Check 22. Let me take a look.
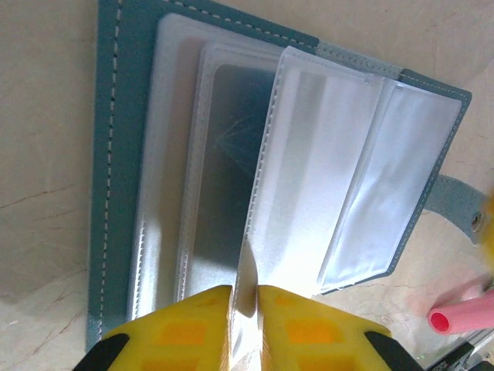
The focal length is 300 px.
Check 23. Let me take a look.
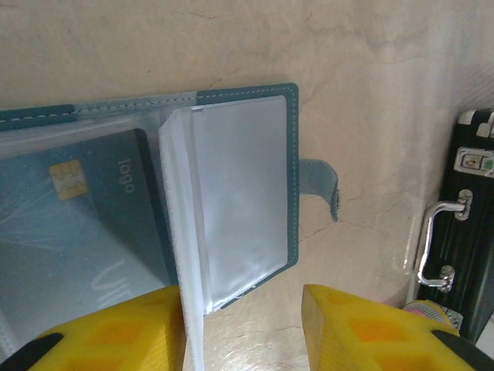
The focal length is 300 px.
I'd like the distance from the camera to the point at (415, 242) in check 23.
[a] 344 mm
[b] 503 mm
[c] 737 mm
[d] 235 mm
a
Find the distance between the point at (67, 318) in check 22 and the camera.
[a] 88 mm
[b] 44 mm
a
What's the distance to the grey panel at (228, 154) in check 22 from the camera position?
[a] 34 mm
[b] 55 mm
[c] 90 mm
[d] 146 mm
c
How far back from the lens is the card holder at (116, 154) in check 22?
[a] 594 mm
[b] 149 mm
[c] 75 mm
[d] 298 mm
c
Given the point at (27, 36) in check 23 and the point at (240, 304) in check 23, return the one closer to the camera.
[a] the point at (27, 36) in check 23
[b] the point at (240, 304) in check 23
a
